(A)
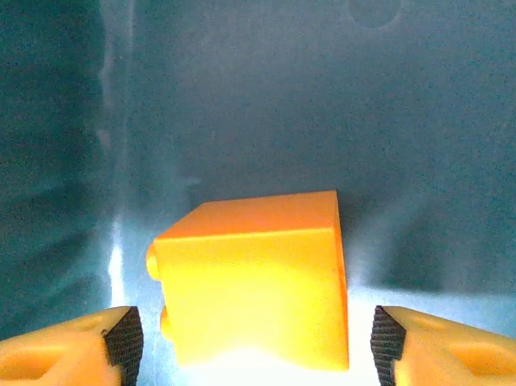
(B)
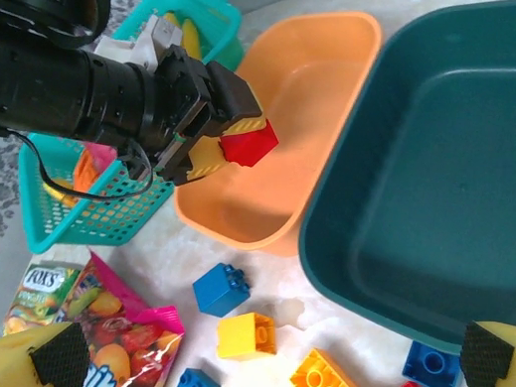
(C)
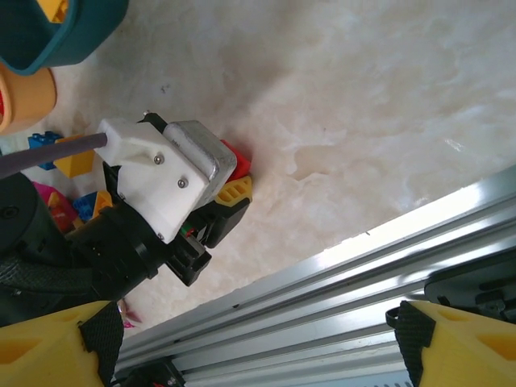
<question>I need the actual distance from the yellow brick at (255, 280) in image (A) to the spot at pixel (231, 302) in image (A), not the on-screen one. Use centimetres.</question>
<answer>0.8 cm.</answer>
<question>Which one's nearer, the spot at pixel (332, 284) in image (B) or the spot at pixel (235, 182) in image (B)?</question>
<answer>The spot at pixel (332, 284) in image (B).</answer>
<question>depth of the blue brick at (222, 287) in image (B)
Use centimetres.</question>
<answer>35.7 cm.</answer>
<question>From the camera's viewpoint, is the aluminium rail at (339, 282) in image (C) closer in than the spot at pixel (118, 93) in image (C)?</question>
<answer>Yes.</answer>
